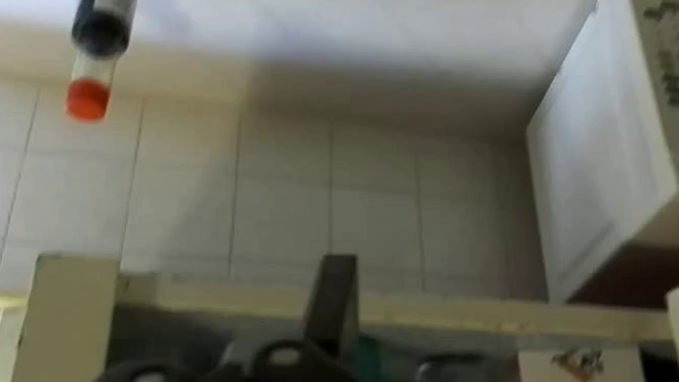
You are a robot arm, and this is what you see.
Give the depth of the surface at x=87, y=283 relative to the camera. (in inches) Around 17.9 in.
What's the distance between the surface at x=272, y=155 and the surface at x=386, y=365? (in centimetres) Around 38.0 cm.
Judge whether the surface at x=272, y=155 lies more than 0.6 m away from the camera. Yes.
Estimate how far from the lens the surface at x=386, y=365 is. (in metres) Looks like 0.580 m.
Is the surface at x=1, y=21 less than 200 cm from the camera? Yes.
